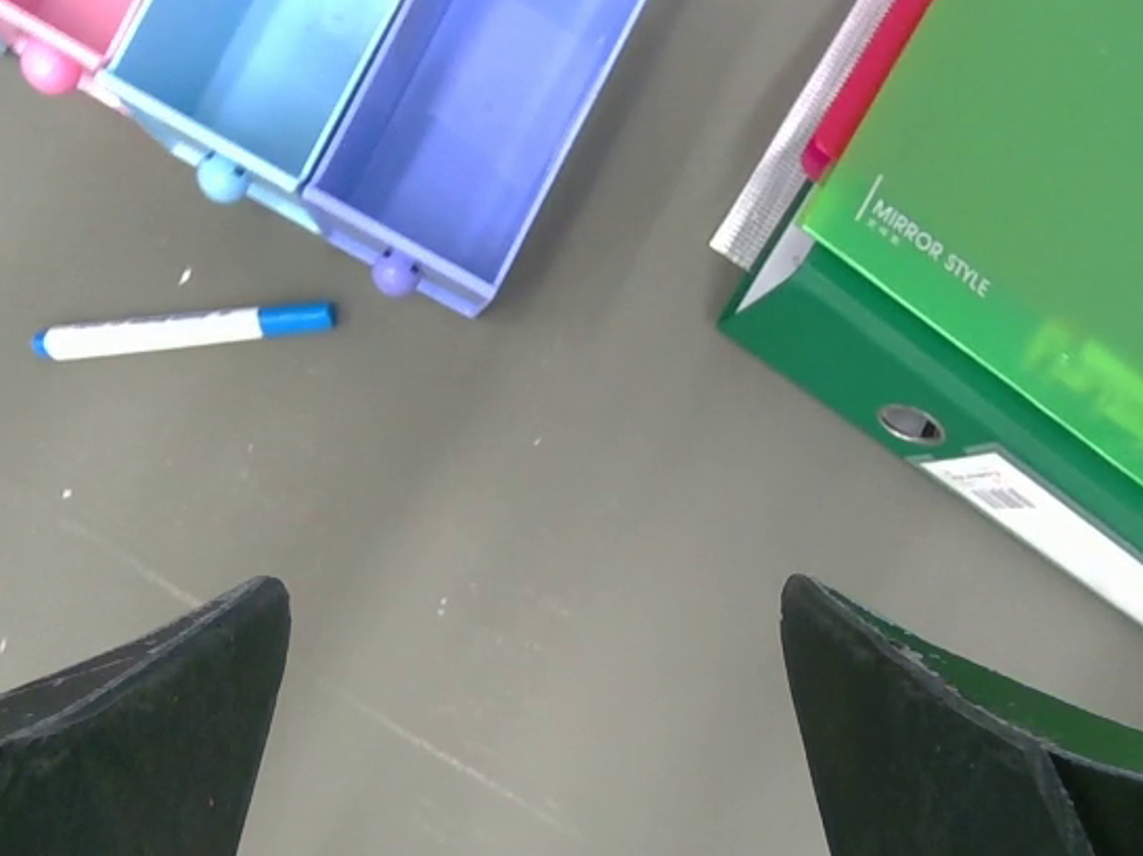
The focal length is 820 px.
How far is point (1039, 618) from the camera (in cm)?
40.8
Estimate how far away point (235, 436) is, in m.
0.359
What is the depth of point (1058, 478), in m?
0.325
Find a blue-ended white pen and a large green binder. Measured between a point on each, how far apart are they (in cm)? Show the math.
Blue-ended white pen: pixel (158, 333), depth ~ 34.4 cm
Large green binder: pixel (1026, 187), depth ~ 31.3 cm
Gap across the image ~ 35.3 cm
Depth gap = 34.4 - 31.3 = 3.1 cm
Straight-line distance = sqrt(gap across the image**2 + depth gap**2) = sqrt(35.3**2 + 3.1**2) = 35.4 cm
